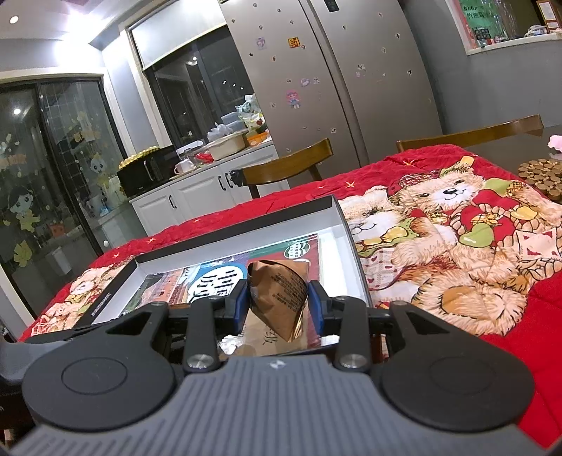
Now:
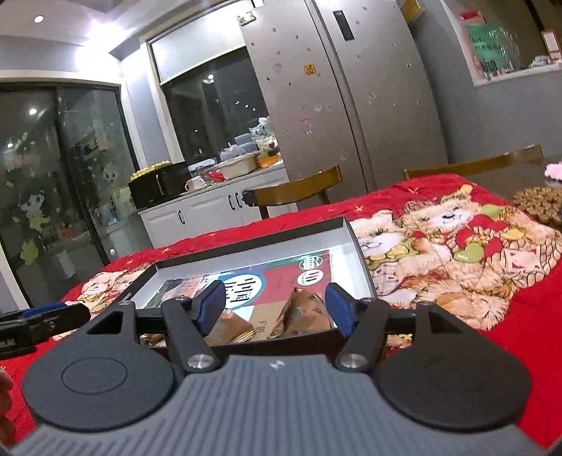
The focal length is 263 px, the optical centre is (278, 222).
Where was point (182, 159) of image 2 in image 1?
[169, 142]
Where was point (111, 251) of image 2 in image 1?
[105, 242]
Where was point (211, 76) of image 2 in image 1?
[194, 58]
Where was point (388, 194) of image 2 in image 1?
[382, 167]
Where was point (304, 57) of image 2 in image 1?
[287, 30]
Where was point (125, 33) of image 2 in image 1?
[103, 22]
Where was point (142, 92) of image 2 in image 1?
[125, 79]
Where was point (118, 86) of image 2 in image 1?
[101, 76]
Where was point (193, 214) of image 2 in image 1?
[184, 198]
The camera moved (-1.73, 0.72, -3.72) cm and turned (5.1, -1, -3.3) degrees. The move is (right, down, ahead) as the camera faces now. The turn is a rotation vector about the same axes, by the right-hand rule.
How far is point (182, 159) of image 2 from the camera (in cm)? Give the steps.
In image 1: (169, 142)
Lens distortion: too large to triangulate
Depth by eye ≈ 228.0 cm
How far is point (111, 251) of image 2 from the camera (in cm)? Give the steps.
In image 1: (105, 242)
Lens distortion: too large to triangulate
Depth by eye ≈ 182.4 cm
